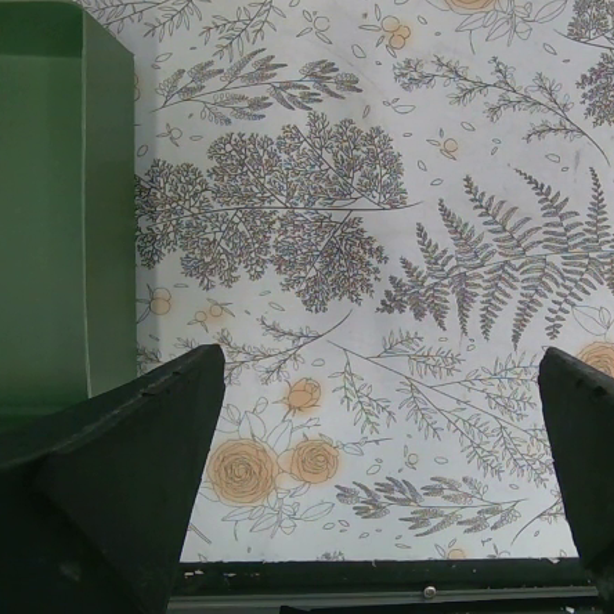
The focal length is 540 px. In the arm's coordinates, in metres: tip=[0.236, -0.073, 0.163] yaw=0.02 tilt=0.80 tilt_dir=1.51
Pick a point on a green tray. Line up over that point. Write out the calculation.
Green tray: pixel (38, 80)
Spot straight below the gripper: (359, 303)
Error right in the picture: about -0.169 m
Error up in the picture: about 0.115 m
Picture right, in the arm's axes = (cos(yaw), sin(yaw)) = (cos(0.02), sin(0.02)) = (1.000, 0.020)
Picture up, in the arm's axes = (-sin(yaw), cos(yaw)) = (-0.020, 1.000)
Move = error right * picture right + error up * picture up = -0.169 * (1.000, 0.020) + 0.115 * (-0.020, 1.000) = (-0.171, 0.112) m
Target = tip + move = (0.236, -0.073) + (-0.171, 0.112) = (0.065, 0.039) m
Distance to move = sqrt((-0.171)^2 + 0.112^2) = 0.204 m
Lined up already (within 0.02 m)? 0.204 >= 0.02, so no
